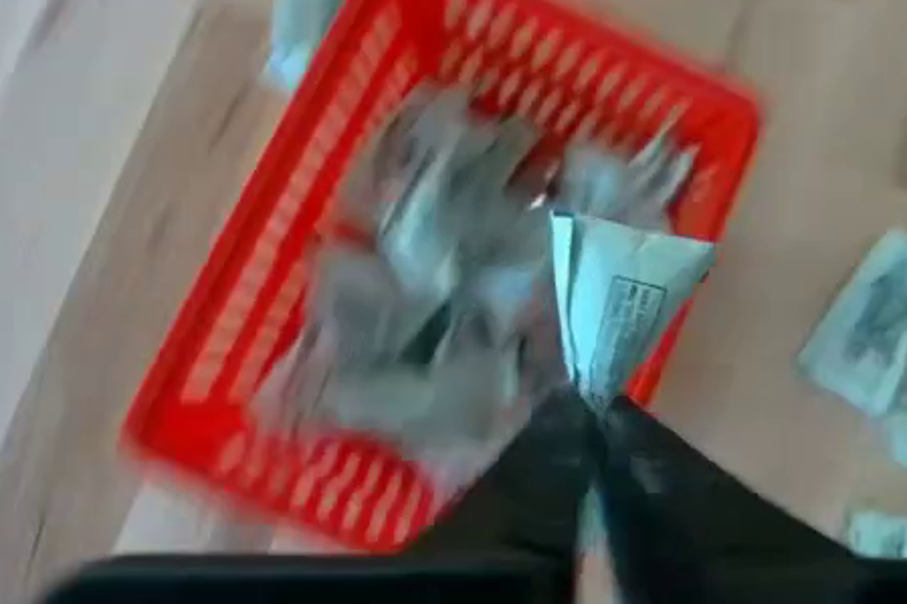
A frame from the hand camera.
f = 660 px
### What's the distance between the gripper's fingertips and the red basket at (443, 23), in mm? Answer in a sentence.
The gap from the gripper tips to the red basket is around 132mm.

